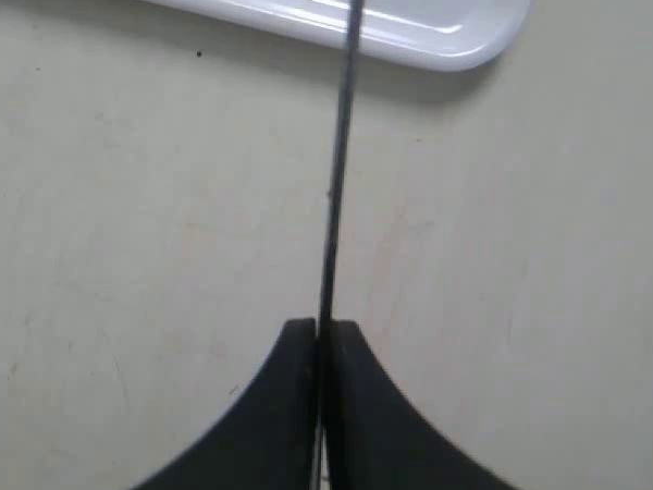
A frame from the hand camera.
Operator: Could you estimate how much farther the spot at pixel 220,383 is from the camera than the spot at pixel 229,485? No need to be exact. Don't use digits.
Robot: Sixteen centimetres
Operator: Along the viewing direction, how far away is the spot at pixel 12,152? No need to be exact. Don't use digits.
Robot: Twenty centimetres
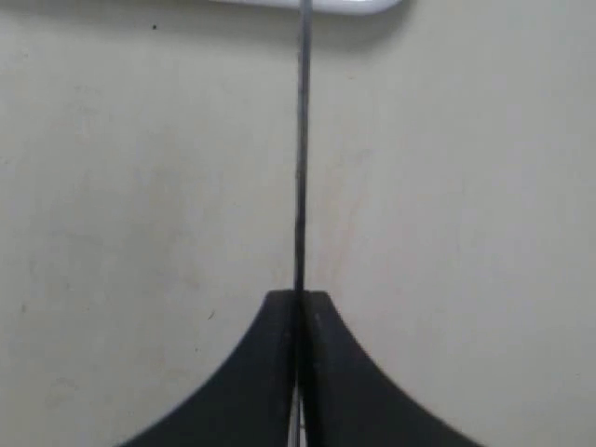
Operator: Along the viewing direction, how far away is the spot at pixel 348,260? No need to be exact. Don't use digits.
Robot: Twenty-one centimetres
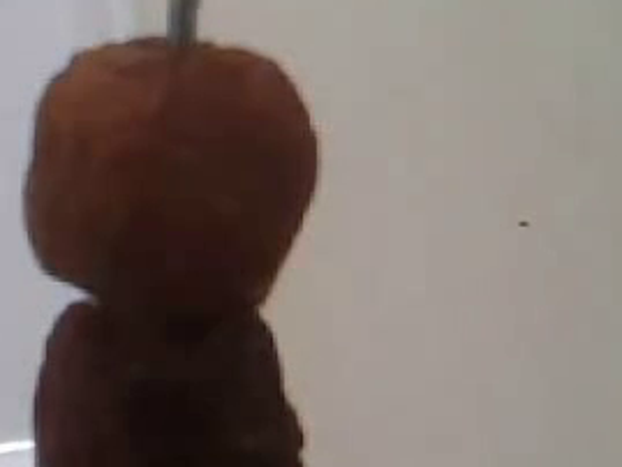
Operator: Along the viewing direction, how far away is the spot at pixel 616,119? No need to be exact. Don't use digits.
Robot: Thirty-two centimetres
